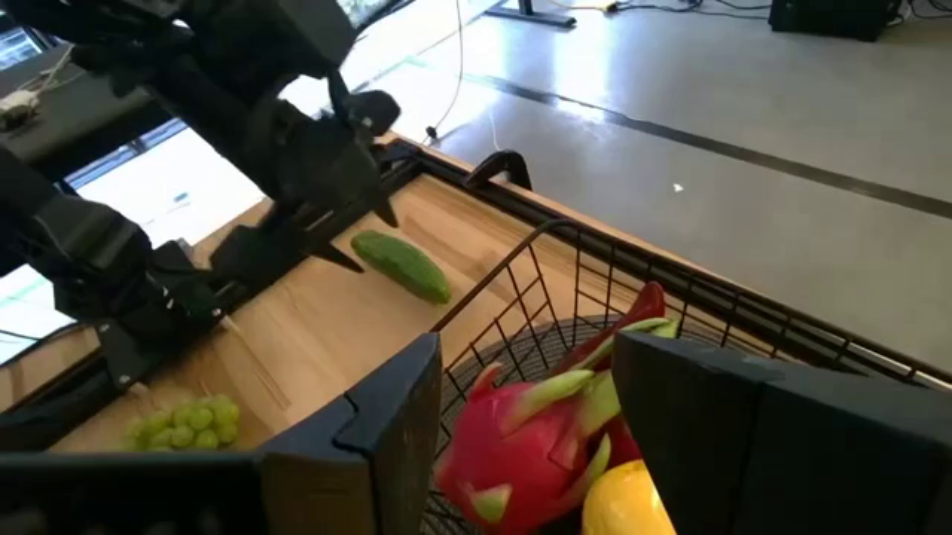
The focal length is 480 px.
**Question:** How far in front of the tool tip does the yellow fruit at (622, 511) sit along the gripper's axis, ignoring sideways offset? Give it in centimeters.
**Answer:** 8.2 centimeters

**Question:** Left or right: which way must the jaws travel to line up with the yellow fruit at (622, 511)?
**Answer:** right

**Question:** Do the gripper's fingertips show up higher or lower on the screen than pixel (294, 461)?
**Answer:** higher

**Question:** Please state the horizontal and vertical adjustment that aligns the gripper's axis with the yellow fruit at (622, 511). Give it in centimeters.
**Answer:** 5.6 centimeters right, 13.7 centimeters down

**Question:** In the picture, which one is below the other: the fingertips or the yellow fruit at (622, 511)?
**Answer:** the yellow fruit at (622, 511)

